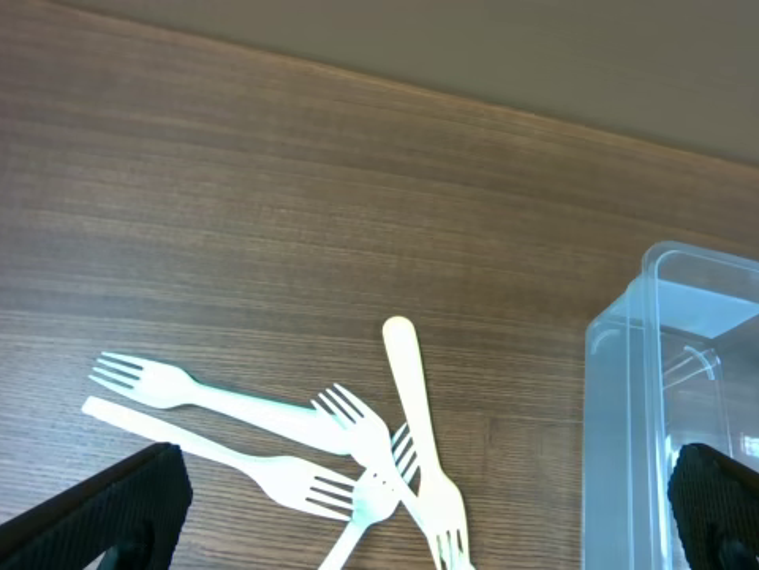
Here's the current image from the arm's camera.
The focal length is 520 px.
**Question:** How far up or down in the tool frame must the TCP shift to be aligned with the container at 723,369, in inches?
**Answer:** 6.2 in down

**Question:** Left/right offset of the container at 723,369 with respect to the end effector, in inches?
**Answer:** 8.8 in to the right

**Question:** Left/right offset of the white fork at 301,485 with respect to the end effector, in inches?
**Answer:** 3.0 in to the left

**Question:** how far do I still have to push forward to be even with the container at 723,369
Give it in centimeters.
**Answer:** 25.4 cm

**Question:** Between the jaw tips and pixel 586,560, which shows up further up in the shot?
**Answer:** the jaw tips

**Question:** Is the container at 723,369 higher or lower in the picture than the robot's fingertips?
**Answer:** higher

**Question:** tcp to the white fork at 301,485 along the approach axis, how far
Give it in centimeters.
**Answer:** 14.5 cm

